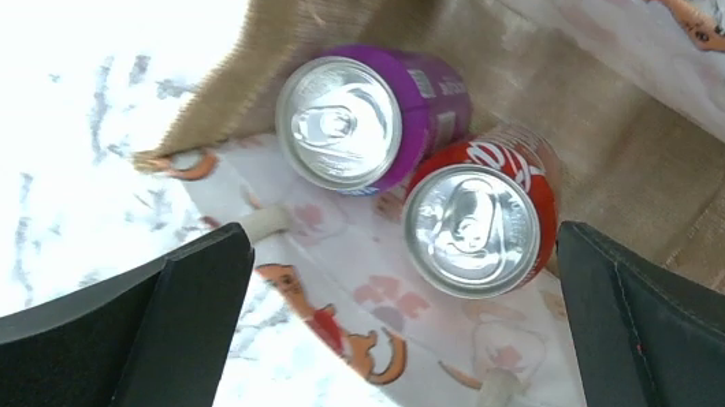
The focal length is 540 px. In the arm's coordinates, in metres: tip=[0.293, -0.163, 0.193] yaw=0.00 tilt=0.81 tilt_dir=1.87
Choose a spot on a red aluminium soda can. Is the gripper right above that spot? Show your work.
Red aluminium soda can: pixel (480, 213)
Spot straight below the gripper: (454, 197)
Gap right in the picture ~ 0.010 m
Gap up in the picture ~ -0.006 m
Picture right, in the arm's axes = (cos(yaw), sin(yaw)) = (cos(0.00), sin(0.00)) = (1.000, 0.000)
Picture up, in the arm's axes = (-sin(yaw), cos(yaw)) = (0.000, 1.000)
Move = gap right * picture right + gap up * picture up = 0.010 * (1.000, 0.000) + (-0.006) * (0.000, 1.000) = (0.010, -0.006) m
Target = tip + move = (0.293, -0.163) + (0.010, -0.006) = (0.303, -0.169) m
Length of the move = sqrt(0.010**2 + (-0.006)**2) = 0.012 m
Lined up (within 0.02 m)? 0.012 < 0.02, so yes
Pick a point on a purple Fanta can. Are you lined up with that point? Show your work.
Purple Fanta can: pixel (364, 111)
Spot straight below the gripper: (454, 197)
Gap right in the picture ~ -0.036 m
Gap up in the picture ~ 0.033 m
Picture right, in the arm's axes = (cos(yaw), sin(yaw)) = (cos(0.00), sin(0.00)) = (1.000, 0.000)
Picture up, in the arm's axes = (-sin(yaw), cos(yaw)) = (0.000, 1.000)
Move = gap right * picture right + gap up * picture up = -0.036 * (1.000, 0.000) + 0.033 * (0.000, 1.000) = (-0.036, 0.033) m
Target = tip + move = (0.293, -0.163) + (-0.036, 0.033) = (0.257, -0.130) m
Length of the move = sqrt((-0.036)**2 + 0.033**2) = 0.049 m
Lined up (within 0.02 m)? 0.049 >= 0.02, so no
